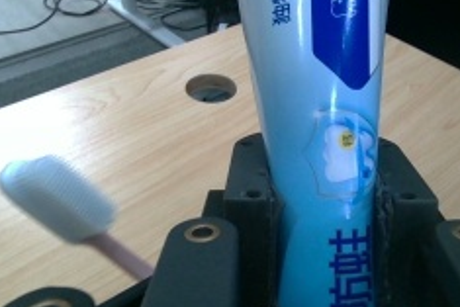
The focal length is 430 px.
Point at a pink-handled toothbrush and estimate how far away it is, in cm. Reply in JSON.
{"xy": [61, 200], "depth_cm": 10.6}
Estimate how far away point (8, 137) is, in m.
0.33
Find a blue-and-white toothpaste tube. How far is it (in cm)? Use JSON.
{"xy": [322, 147], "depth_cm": 8.5}
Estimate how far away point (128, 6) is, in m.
1.66
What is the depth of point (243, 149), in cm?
10.2
